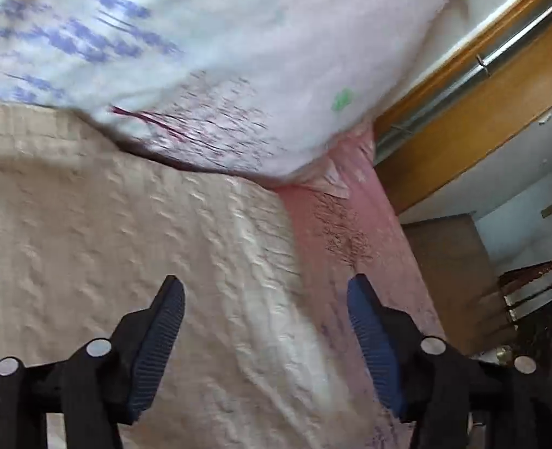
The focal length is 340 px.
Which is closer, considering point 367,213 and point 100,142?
point 100,142

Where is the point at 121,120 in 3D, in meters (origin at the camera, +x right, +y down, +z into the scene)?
(-0.101, -0.067, 0.193)

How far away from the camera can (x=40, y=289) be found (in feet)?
0.43

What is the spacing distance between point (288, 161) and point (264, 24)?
0.12 meters

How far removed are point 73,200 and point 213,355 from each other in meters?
0.13

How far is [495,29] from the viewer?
429 mm

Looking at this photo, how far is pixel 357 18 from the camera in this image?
7.80 inches

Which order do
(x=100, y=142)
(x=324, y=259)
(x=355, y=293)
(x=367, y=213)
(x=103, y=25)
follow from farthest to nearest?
(x=367, y=213)
(x=324, y=259)
(x=100, y=142)
(x=103, y=25)
(x=355, y=293)

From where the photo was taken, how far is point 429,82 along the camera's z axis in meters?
0.55

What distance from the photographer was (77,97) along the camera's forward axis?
0.16 m

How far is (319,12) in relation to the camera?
0.600 feet

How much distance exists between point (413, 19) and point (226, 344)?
11.61 inches

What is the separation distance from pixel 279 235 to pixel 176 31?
177 mm

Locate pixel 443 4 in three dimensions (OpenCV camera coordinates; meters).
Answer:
(0.170, -0.214, 0.247)

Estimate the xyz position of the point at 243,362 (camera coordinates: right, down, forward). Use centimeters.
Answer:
(-2.2, 9.7, 21.9)

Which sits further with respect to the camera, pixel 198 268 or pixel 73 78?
pixel 198 268

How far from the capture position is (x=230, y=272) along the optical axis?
24.1cm

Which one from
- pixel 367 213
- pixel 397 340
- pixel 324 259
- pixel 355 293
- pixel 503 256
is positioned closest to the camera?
pixel 397 340

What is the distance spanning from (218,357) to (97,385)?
15.6cm

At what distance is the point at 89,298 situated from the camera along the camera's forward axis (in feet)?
0.50

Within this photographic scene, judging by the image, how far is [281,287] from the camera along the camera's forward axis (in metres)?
0.26

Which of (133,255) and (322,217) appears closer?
(133,255)

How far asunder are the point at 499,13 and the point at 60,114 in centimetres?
65.6
